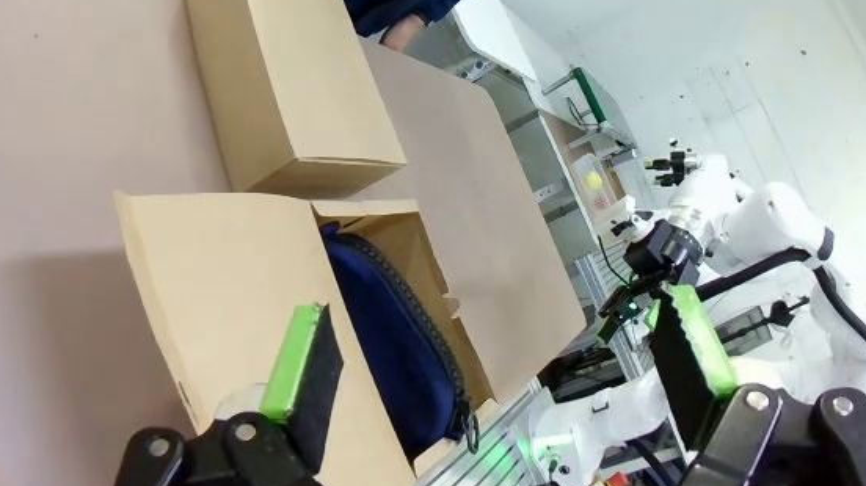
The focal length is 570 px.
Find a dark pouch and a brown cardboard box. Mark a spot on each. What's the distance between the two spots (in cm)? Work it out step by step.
Dark pouch: at (411, 362), depth ≈ 45.5 cm
Brown cardboard box: at (300, 115), depth ≈ 48.9 cm
Difference in the image plane ≈ 23.3 cm
Depth difference = 48.9 - 45.5 = 3.4 cm
Distance = sqrt(difference in the image plane^2 + depth difference^2) = sqrt(23.3^2 + 3.4^2) = 23.5 cm
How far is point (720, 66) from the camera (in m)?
3.300
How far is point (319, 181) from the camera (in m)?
0.551
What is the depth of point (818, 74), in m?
3.044
